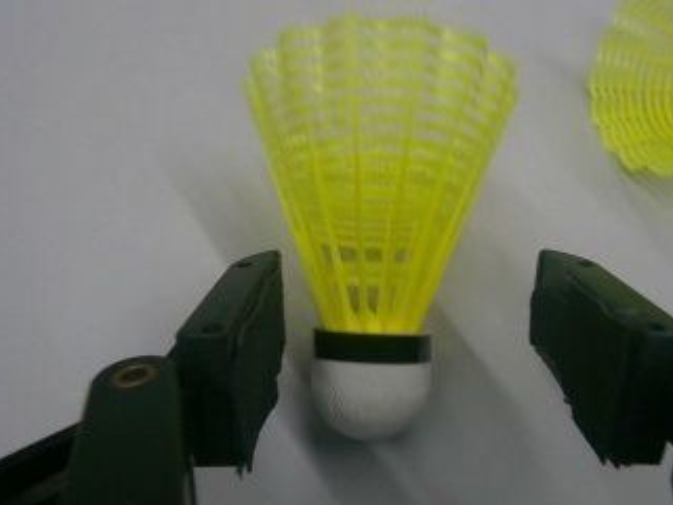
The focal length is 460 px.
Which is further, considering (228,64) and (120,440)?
(228,64)

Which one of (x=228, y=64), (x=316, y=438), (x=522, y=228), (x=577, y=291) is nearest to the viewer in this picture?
(x=577, y=291)

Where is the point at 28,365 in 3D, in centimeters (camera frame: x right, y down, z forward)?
(-7.3, 2.7, 11.3)

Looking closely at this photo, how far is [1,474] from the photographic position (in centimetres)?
6.2

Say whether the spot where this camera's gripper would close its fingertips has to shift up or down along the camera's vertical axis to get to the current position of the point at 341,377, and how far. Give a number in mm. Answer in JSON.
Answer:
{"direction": "down", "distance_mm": 17}

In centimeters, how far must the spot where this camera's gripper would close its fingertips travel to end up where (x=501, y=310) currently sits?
3.2

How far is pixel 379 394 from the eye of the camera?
0.089 m

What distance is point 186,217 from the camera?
0.430 ft

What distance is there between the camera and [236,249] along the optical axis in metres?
0.127

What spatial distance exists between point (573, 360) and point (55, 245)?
127 mm

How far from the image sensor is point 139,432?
0.053 metres

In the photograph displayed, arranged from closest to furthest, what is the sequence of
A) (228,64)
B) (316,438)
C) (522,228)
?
(316,438)
(522,228)
(228,64)

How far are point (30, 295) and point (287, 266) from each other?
64 mm

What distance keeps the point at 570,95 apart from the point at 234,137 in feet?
0.386

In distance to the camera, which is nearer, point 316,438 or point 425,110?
point 425,110

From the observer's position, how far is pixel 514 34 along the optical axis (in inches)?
6.65

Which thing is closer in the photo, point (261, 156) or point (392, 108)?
point (392, 108)

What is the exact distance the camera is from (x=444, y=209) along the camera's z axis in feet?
0.287

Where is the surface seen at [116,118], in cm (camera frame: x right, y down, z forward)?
(-6.7, -4.1, 14.5)

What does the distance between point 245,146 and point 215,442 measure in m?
0.097

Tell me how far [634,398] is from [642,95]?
0.133m

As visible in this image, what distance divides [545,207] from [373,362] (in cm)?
8.6

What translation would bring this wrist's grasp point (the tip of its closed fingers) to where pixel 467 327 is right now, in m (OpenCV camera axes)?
(0.018, 0.014, 0.009)

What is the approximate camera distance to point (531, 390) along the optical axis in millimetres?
114

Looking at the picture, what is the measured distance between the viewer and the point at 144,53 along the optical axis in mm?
156

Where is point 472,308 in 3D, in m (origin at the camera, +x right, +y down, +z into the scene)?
(0.037, 0.015, 0.123)

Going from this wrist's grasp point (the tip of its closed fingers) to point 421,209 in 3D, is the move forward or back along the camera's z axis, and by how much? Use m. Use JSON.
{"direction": "back", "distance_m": 0.025}
